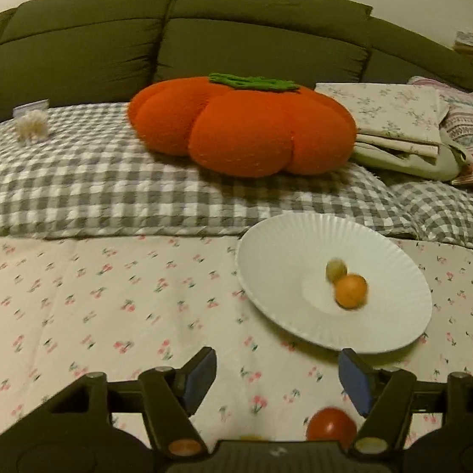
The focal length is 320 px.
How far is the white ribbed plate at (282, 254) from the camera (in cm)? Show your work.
Real span ≈ 21.0 cm
Opposite edges: (237, 249), (430, 316)
Apparent span = √((430 − 237)² + (316 − 249)²) = 204 px
Depth = focal length × real span ÷ apparent span = 320 × 21.0 ÷ 204 = 32.9 cm
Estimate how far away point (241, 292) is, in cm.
32.5
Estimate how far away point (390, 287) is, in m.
0.349
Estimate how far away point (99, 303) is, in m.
0.280
